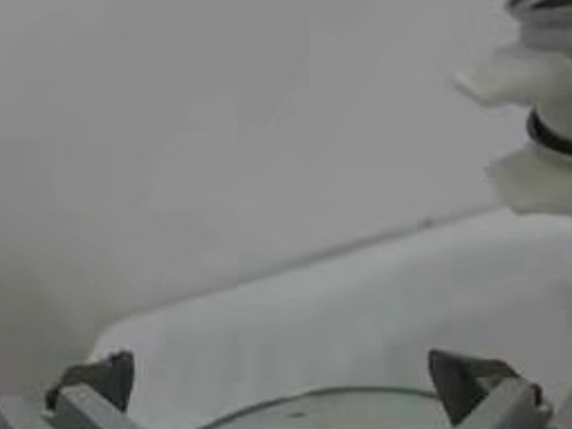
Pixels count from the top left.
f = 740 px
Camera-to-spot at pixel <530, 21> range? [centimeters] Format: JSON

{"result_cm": 38.4}

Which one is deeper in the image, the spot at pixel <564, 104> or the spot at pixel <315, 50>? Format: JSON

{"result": "spot at pixel <315, 50>"}

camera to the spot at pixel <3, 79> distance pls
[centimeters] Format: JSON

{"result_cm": 71.6}

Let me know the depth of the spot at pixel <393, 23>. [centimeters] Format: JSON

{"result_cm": 69.4}

